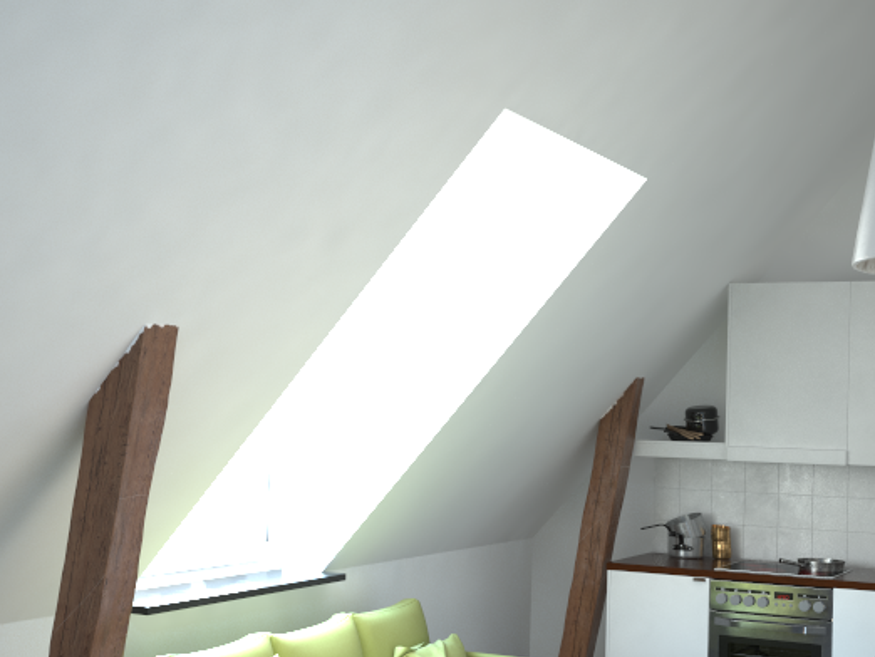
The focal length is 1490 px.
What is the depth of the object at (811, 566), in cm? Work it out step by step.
Opposite edges: (778, 561), (845, 564)
Real size: about 34.0 cm
Apparent size = sqrt((845 - 778)^2 + (564 - 561)^2) = 67 px
Distance = focal length * real size / apparent size = 1490 * 34.0 / 67 = 756.1 cm
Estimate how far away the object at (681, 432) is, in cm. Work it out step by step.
Opposite edges: (651, 430), (713, 435)
Real size: about 33.3 cm
Apparent size = sqrt((713 - 651)^2 + (435 - 430)^2) = 62 px
Distance = focal length * real size / apparent size = 1490 * 33.3 / 62 = 800.3 cm
